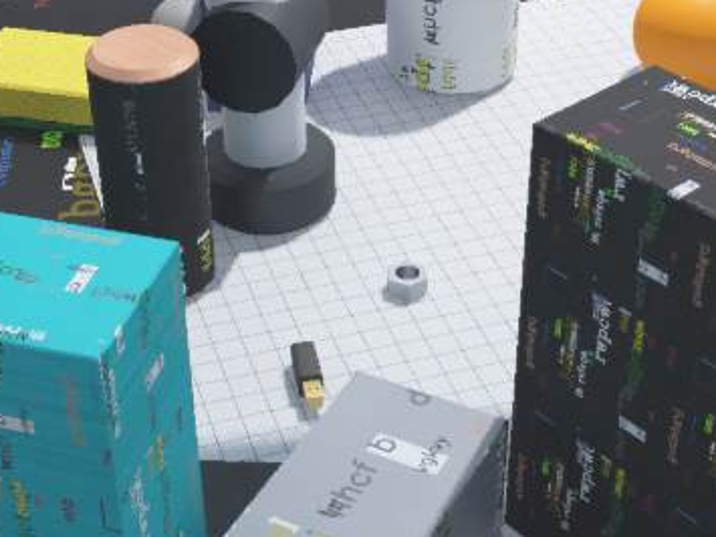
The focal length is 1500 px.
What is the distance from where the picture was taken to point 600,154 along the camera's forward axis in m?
0.501

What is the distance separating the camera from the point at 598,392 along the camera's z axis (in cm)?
55.0

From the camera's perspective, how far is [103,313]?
1.497 feet

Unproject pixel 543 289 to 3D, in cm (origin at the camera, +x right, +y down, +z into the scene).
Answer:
(6.8, 0.8, 55.1)

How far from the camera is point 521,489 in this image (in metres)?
0.613

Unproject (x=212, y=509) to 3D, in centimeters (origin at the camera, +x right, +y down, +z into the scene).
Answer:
(-6.2, 10.2, 63.7)

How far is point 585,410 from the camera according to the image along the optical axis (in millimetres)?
559

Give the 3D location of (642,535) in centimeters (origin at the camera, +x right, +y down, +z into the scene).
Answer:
(10.6, 10.0, 56.3)

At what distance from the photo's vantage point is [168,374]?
0.498m

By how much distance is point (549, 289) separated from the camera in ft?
1.798

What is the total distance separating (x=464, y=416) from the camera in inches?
22.62

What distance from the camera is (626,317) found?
0.522m
